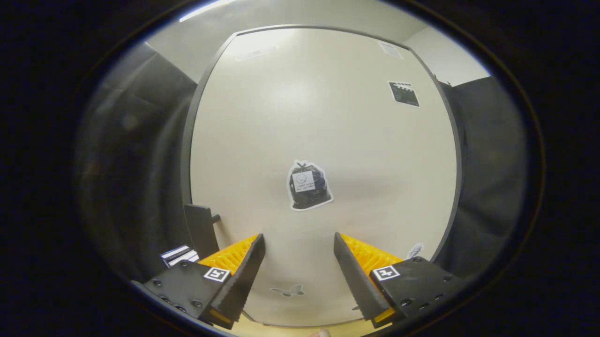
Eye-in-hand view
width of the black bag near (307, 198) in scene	3.7cm
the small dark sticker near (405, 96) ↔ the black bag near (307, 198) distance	21.1cm
